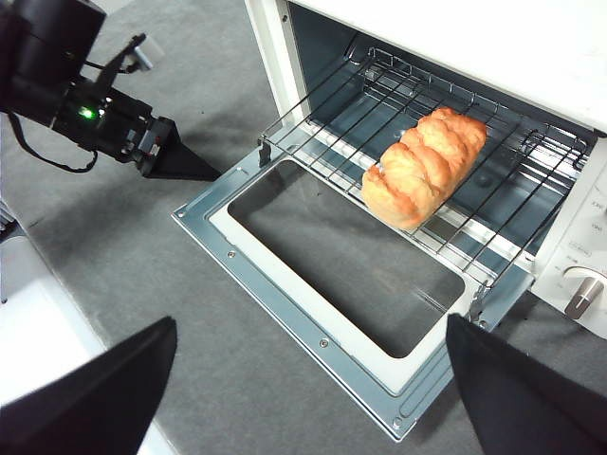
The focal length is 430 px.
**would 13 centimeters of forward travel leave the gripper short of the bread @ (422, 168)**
Yep.

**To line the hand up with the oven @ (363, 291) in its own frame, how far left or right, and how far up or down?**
It's 4.9 centimeters right and 12.8 centimeters down in the gripper's frame.

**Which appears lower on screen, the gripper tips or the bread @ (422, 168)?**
The gripper tips are lower in the photo.

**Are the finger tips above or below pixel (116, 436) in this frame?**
The finger tips appear above pixel (116, 436) in the frame.

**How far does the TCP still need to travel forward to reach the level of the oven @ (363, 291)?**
Around 24.4 centimeters to go.

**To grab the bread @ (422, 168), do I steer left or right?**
Right, judging by the image.

